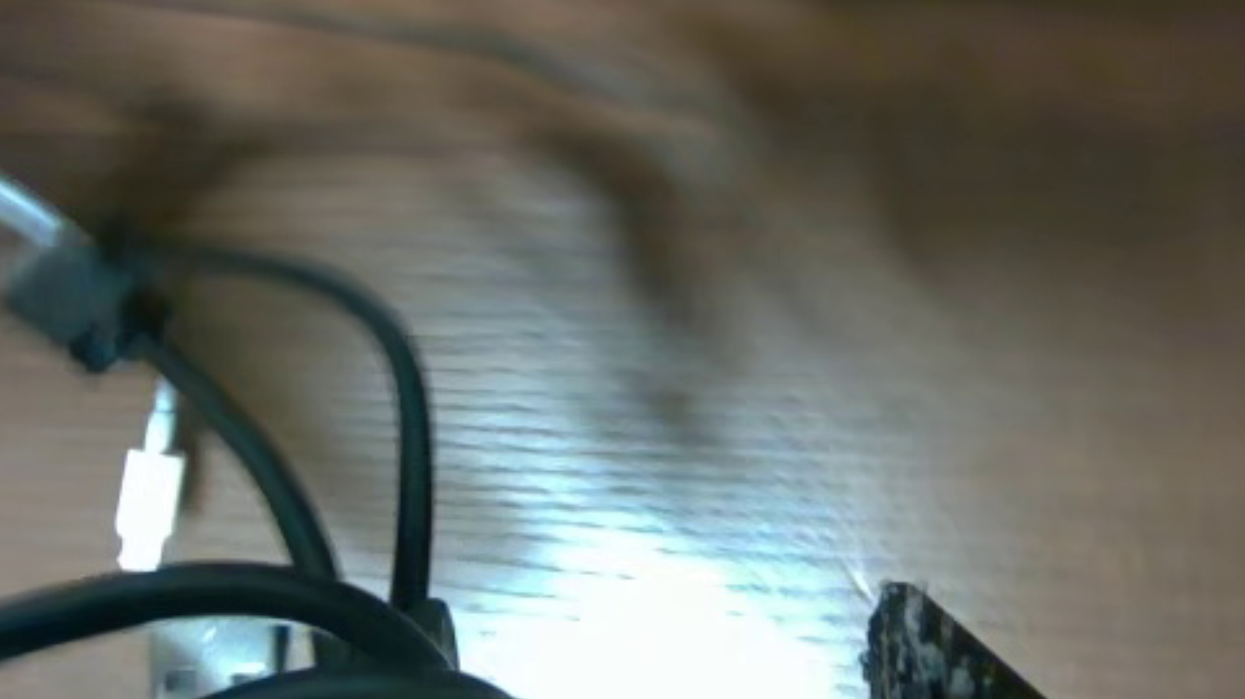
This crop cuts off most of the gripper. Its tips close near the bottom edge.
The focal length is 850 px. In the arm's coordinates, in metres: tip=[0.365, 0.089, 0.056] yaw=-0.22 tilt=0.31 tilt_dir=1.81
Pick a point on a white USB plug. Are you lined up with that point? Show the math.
White USB plug: pixel (152, 487)
Spot straight below the gripper: (706, 506)
Offset right in the picture ~ -0.120 m
Offset up in the picture ~ -0.003 m
Picture right, in the arm's axes = (cos(yaw), sin(yaw)) = (cos(-0.22), sin(-0.22)) = (0.976, -0.218)
Picture up, in the arm's axes = (-sin(yaw), cos(yaw)) = (0.218, 0.976)
Move = offset right * picture right + offset up * picture up = -0.120 * (0.976, -0.218) + (-0.003) * (0.218, 0.976) = (-0.118, 0.023) m
Target = tip + move = (0.365, 0.089) + (-0.118, 0.023) = (0.247, 0.112) m
Distance to move = sqrt((-0.118)**2 + 0.023**2) = 0.120 m
Lined up (within 0.02 m)? 0.120 >= 0.02, so no
